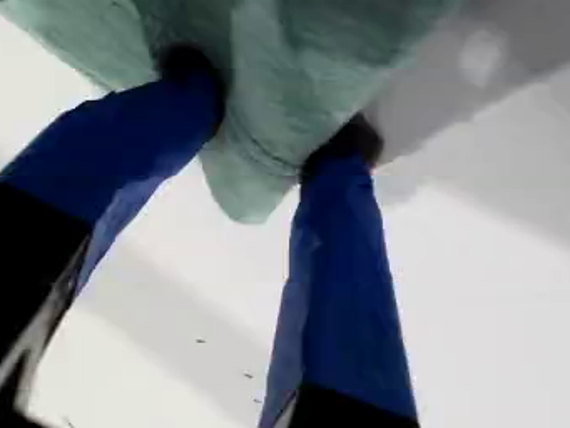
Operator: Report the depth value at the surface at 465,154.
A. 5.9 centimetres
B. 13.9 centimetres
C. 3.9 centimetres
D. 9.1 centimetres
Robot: B. 13.9 centimetres
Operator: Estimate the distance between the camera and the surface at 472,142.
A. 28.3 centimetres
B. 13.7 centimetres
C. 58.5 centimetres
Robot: B. 13.7 centimetres
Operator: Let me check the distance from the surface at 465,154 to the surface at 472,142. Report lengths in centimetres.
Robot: 0.3 centimetres
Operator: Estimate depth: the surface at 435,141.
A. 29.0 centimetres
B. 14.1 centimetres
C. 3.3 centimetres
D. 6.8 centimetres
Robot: B. 14.1 centimetres
